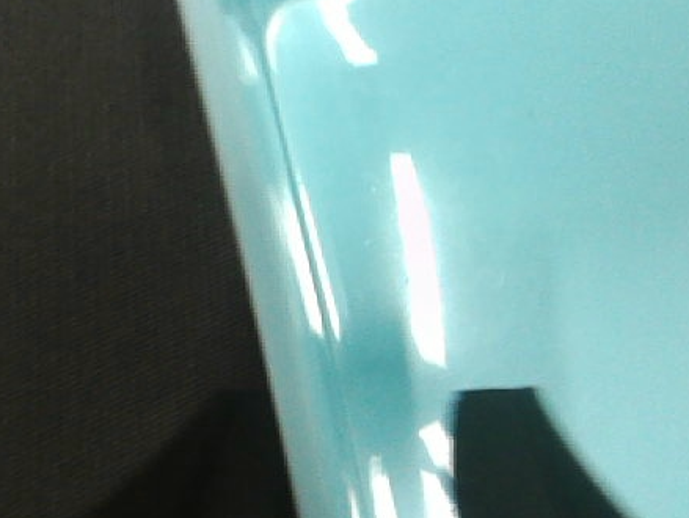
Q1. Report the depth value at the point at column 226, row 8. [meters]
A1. The estimated depth of the point at column 226, row 8 from the camera is 0.155 meters.

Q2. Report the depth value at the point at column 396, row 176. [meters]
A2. The estimated depth of the point at column 396, row 176 from the camera is 0.162 meters.

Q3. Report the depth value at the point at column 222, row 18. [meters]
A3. The estimated depth of the point at column 222, row 18 from the camera is 0.156 meters.

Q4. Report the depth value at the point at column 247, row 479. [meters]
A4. The estimated depth of the point at column 247, row 479 from the camera is 0.084 meters.

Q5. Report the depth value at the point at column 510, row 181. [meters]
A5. The estimated depth of the point at column 510, row 181 from the camera is 0.165 meters.

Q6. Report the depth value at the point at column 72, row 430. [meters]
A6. The estimated depth of the point at column 72, row 430 from the camera is 0.196 meters.

